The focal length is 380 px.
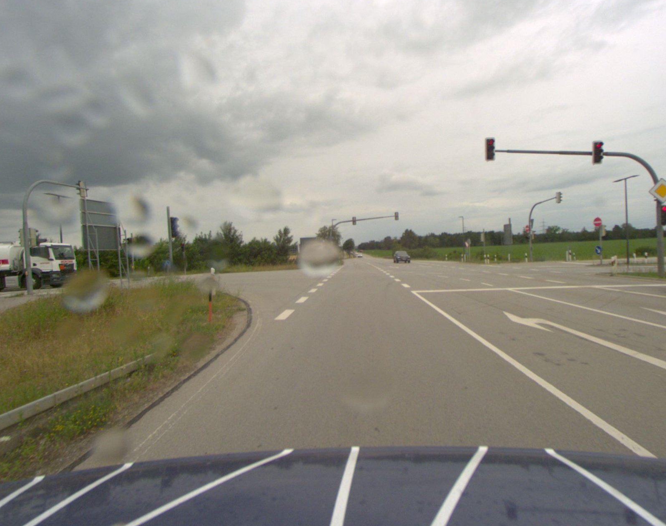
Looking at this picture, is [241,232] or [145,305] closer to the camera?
[145,305]

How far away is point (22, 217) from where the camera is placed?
1945 cm

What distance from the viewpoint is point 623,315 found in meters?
8.43

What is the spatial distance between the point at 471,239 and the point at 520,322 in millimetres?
41489

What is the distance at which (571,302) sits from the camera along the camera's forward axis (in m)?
10.8

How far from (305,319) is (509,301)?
634cm

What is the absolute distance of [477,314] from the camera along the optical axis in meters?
9.35

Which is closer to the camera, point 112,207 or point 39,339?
point 39,339

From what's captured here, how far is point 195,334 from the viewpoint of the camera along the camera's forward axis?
25.9 ft

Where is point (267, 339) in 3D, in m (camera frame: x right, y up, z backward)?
(-1.25, -1.48, -7.45)

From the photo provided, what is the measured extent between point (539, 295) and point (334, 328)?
8216 mm

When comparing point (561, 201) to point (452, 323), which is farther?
point (561, 201)

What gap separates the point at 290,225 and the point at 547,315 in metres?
50.9

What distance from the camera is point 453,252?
64400 millimetres

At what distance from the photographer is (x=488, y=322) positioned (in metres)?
8.30

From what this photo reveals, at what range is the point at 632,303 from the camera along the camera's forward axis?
996cm

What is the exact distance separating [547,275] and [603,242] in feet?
43.7

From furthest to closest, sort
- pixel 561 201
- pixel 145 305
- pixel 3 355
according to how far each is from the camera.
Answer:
pixel 561 201, pixel 145 305, pixel 3 355

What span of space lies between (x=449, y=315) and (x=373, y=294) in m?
5.26

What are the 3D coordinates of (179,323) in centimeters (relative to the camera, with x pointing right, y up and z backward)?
(-361, -143, -924)

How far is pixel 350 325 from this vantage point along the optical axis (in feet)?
27.9

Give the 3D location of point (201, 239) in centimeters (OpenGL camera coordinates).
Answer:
(-1682, 306, -4991)

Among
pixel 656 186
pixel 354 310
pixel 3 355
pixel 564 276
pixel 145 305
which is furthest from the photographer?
pixel 564 276
